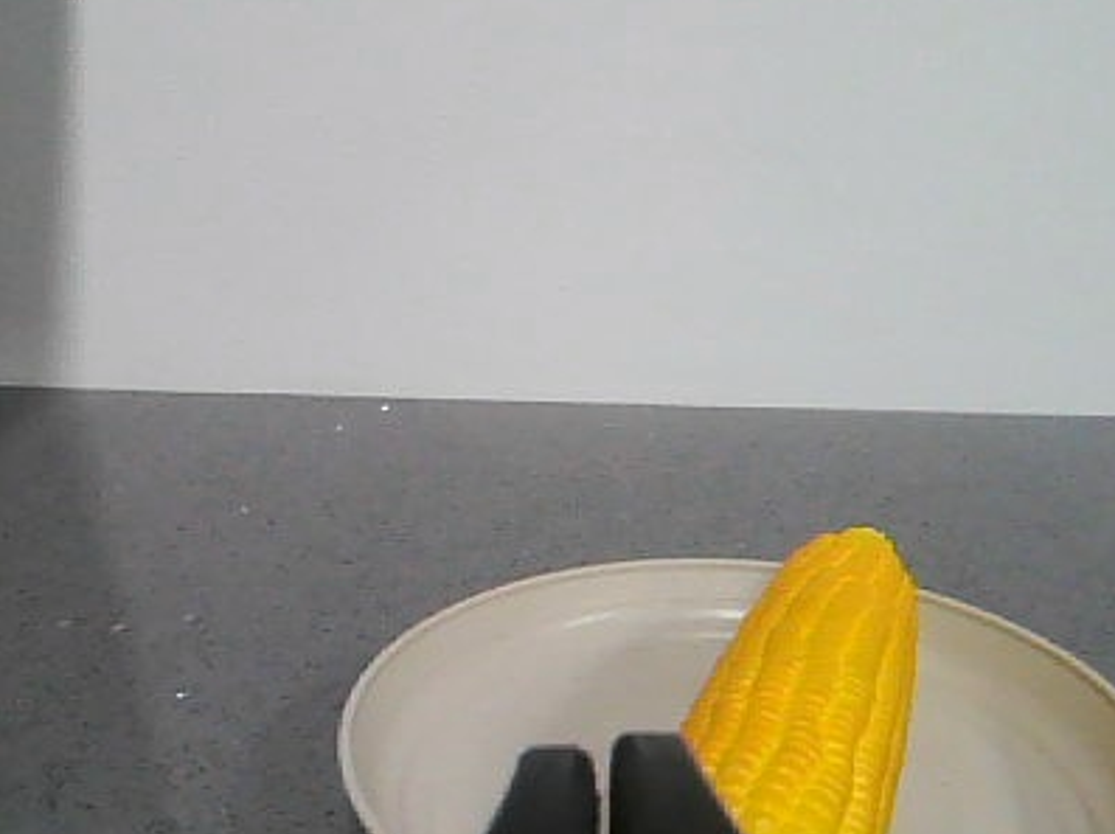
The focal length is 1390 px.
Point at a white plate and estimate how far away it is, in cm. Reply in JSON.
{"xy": [1034, 829], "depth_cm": 32.8}
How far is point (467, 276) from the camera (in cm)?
65.7
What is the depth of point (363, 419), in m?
0.623
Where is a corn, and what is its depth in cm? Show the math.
Position in the image: (799, 723)
Endpoints: (693, 705), (905, 749)
Span in pixels = sqrt((905 - 693)^2 + (749 - 705)^2) = 217 px
True span: about 4.9 cm
Distance from the camera = focal length * true span / span in pixels = 1390 * 4.9 / 217 = 31.4 cm
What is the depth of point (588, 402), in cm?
66.1
